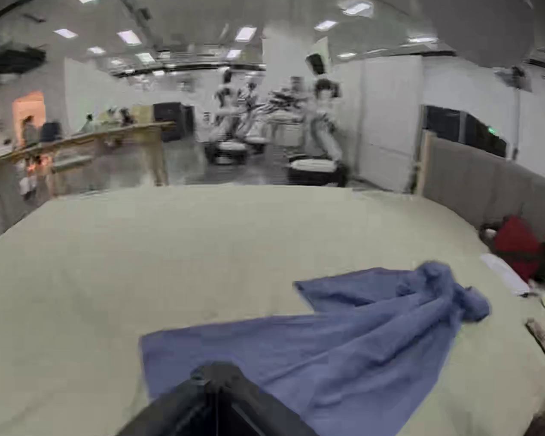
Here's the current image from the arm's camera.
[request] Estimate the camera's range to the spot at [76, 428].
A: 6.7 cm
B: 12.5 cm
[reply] B
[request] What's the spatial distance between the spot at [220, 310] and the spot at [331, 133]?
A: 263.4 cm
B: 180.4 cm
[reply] A
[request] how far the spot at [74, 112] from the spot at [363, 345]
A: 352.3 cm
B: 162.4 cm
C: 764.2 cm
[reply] C
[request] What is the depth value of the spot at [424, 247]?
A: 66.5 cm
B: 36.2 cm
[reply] A
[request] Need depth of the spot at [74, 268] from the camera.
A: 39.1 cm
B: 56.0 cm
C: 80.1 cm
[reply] A
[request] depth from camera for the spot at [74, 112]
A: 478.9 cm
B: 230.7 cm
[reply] A
